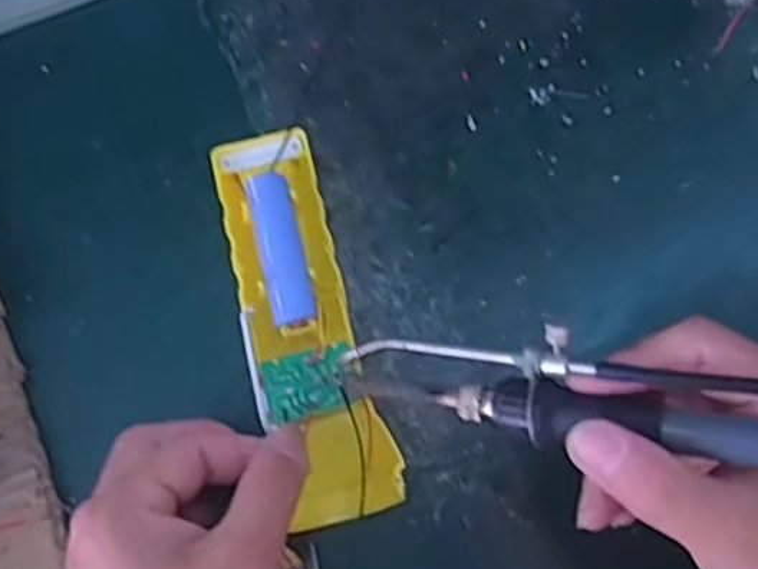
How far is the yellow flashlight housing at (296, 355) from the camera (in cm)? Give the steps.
Edges: (243, 138), (354, 518)
Physical size ≈ 16.0 cm
Size in pixels = √((354 - 243)² + (518 - 138)²) = 396 px
Focal length ≈ 820 px
Distance = focal length · physical size / size in pixels = 820 · 16.0 / 396 = 33.1 cm
